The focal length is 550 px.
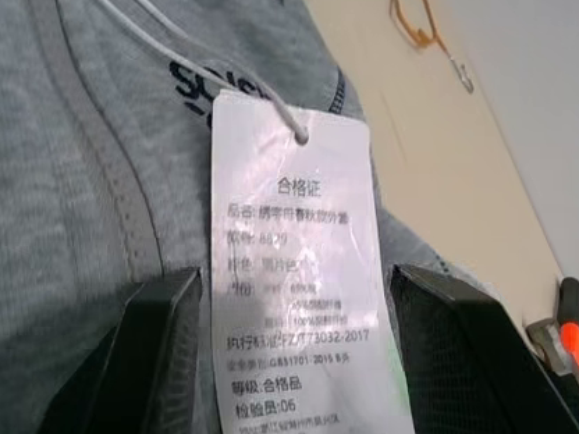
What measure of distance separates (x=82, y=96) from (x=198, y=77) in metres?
0.037

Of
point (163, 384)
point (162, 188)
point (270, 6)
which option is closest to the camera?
point (163, 384)

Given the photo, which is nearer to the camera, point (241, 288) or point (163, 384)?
point (163, 384)

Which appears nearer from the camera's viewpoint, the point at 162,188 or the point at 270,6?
the point at 162,188

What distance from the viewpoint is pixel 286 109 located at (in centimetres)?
14.2

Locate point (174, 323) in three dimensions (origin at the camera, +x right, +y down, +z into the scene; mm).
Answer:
(-17, 16, 80)

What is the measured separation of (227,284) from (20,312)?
1.82 inches

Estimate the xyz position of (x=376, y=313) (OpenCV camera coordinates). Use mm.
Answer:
(22, 24, 137)

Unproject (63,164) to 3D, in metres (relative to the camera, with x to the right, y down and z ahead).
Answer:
(-0.042, -0.010, 0.100)

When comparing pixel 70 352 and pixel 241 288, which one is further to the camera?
pixel 241 288

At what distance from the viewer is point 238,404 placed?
10.9 cm

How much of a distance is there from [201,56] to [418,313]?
0.323 ft

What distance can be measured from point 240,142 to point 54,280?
59 millimetres

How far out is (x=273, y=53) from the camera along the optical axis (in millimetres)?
181

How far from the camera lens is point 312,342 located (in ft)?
0.408

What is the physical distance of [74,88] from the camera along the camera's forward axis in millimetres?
114

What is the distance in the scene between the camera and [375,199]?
16.4cm

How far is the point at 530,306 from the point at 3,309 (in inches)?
17.24

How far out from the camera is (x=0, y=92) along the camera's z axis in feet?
0.319

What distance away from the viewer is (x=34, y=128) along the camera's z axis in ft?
0.325

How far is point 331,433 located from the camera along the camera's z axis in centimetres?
11.6

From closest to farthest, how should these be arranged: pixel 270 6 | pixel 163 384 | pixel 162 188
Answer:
1. pixel 163 384
2. pixel 162 188
3. pixel 270 6

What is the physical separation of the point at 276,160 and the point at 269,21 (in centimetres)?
6.8
